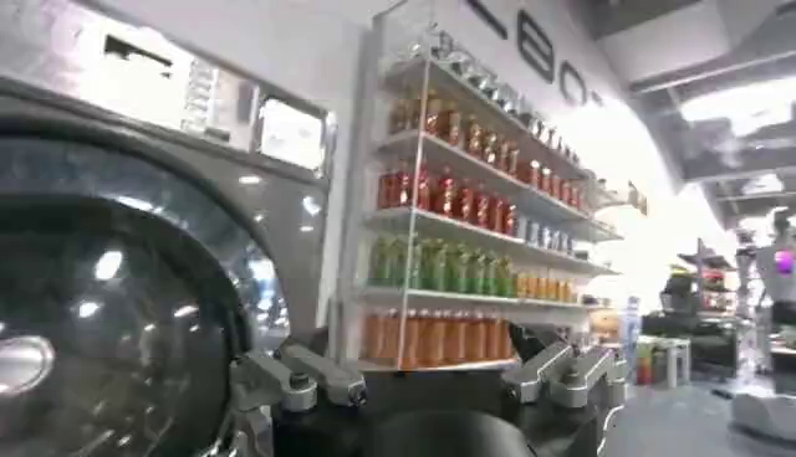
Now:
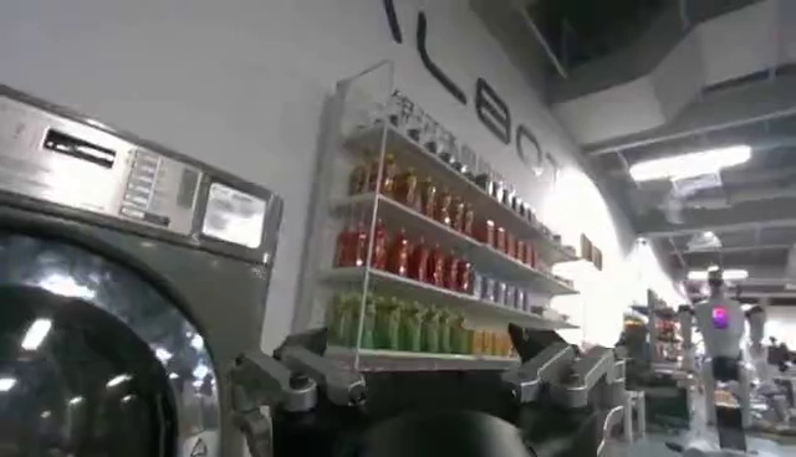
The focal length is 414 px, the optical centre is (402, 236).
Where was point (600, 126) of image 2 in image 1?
[652, 59]
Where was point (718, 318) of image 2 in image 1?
[781, 262]
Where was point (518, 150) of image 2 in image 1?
[561, 89]
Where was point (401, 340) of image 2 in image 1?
[446, 282]
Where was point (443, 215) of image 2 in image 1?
[487, 155]
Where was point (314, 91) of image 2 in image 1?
[350, 26]
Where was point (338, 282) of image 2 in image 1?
[383, 224]
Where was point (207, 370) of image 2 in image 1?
[275, 291]
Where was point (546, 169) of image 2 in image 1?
[591, 109]
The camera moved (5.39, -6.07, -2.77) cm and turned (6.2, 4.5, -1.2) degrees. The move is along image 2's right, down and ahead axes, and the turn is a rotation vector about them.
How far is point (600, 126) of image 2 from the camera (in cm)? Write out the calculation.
In image 1: (652, 59)
Lens distortion: small
Without the rotation = (652, 59) rotated by (-6.2, -4.5, 1.2) degrees = (604, 120)
Parallax in y = 120 - 126 = -6 px, too small to triangulate
Depth: about 469.7 cm
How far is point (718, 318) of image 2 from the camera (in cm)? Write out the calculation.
In image 1: (781, 262)
Lens distortion: small
Without the rotation = (781, 262) rotated by (-6.2, -4.5, 1.2) degrees = (729, 312)
Parallax in x = 729 - 718 = 11 px
Pixels from centre = 729 - 402 = 327 px
Depth = (focal length * move right - pixels from centre * move ahead) / parallax = (414 * 5.39 - 327 * (-2.77)) / 11 = (2231.46 - (-905.79)) / 11 = 3137.25 / 11 = 285.2 cm
